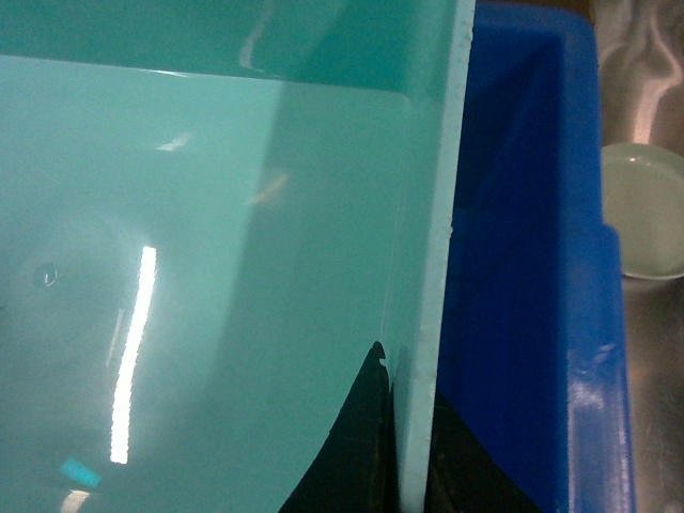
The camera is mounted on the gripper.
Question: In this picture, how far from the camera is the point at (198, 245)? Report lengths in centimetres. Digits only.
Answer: 18.0

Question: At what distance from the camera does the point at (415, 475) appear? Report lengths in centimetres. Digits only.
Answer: 6.8

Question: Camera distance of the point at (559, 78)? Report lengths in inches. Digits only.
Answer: 7.3

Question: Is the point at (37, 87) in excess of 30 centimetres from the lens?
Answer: no

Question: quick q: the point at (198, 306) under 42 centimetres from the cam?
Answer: yes

